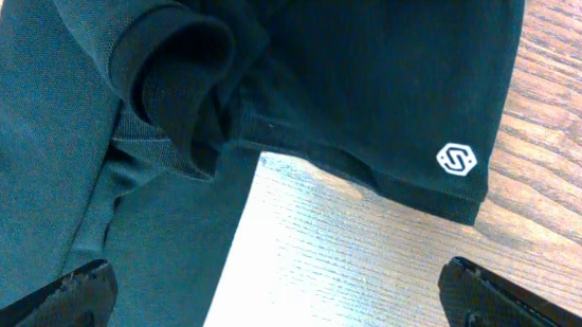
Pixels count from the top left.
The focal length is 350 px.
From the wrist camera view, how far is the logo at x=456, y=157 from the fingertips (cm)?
13.2
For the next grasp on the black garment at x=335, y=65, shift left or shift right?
right
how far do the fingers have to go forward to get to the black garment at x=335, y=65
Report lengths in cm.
10.3
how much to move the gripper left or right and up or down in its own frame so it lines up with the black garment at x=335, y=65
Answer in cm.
right: 2.9 / up: 3.8
